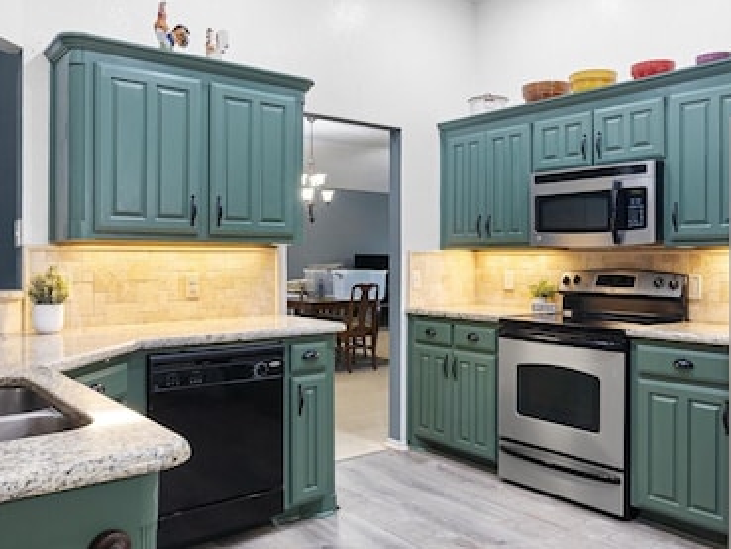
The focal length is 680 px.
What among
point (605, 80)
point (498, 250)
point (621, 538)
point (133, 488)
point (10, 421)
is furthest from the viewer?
point (498, 250)

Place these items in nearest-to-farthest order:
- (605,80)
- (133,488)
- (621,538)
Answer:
(133,488)
(621,538)
(605,80)

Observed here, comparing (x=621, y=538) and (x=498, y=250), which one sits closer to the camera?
(x=621, y=538)

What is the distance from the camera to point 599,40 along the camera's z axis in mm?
4153

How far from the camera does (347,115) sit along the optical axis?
14.0 ft

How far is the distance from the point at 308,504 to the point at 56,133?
2133 millimetres

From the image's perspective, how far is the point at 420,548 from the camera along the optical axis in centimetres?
301

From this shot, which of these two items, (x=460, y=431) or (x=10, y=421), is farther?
(x=460, y=431)

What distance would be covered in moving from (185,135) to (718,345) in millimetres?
2580

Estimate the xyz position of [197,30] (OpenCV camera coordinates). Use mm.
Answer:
(-897, -1301, 3623)

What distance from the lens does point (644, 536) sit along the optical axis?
312 centimetres

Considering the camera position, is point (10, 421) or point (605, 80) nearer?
point (10, 421)

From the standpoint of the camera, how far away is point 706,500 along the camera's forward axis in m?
2.95

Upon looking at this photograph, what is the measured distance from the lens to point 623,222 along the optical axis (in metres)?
3.51

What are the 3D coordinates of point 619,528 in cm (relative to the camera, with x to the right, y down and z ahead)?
(120, 120, 320)

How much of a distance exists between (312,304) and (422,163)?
318cm

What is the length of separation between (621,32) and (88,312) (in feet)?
11.2

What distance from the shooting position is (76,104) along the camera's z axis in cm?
299

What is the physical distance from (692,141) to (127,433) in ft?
9.87

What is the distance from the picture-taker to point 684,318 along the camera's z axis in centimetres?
359

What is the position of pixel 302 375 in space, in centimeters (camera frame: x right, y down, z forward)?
(-30, 48, 324)

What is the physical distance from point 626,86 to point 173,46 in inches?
91.8

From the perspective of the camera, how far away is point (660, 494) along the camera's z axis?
10.3 feet
